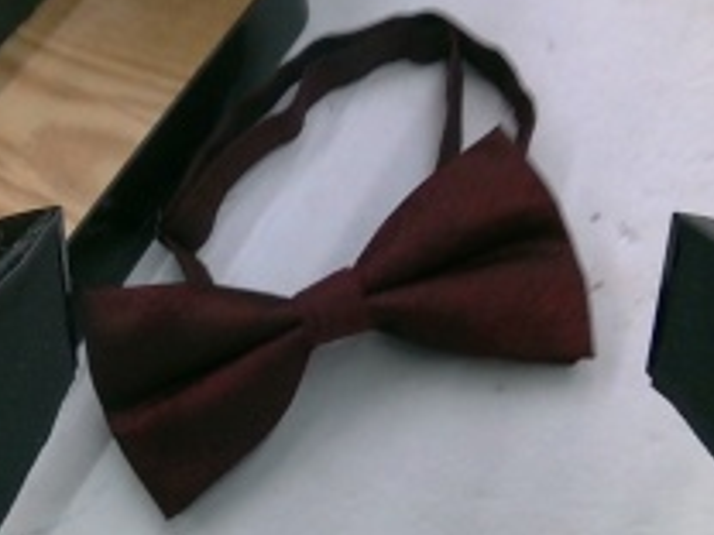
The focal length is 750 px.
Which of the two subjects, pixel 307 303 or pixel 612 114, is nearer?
pixel 307 303

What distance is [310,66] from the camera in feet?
0.742

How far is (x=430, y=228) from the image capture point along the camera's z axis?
0.182 meters

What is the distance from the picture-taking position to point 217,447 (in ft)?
0.585

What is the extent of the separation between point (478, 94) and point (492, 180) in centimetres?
5.6

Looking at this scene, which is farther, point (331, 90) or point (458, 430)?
point (331, 90)

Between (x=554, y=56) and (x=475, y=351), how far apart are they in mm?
104

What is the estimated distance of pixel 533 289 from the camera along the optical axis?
18.3cm

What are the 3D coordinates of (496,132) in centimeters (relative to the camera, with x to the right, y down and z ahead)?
(3.5, -3.5, 19.0)

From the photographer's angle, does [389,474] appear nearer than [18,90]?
Yes

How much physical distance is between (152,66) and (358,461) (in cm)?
14.4

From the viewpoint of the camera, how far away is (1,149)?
0.761 feet

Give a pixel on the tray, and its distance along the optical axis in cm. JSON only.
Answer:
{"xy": [25, 101], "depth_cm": 24.0}

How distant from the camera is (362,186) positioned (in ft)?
0.726

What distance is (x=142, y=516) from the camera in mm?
185

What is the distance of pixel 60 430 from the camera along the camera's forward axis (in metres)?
0.197

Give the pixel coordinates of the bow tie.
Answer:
(341, 306)

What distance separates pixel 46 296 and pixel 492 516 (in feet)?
0.419

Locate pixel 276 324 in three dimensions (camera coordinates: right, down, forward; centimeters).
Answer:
(-1.9, 1.3, 17.6)
